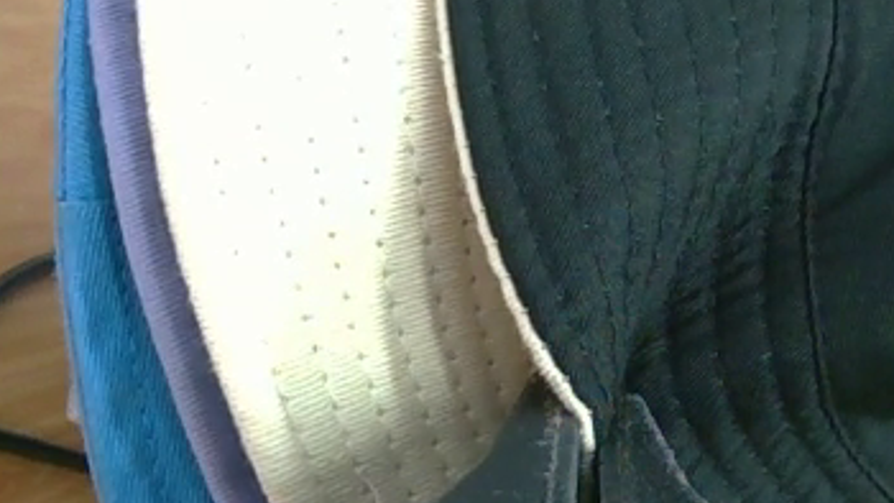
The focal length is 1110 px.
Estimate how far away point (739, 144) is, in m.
0.145
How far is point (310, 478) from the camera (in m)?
0.121
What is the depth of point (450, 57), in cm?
12.9
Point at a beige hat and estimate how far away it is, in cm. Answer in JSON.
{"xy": [310, 213], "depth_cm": 12.2}
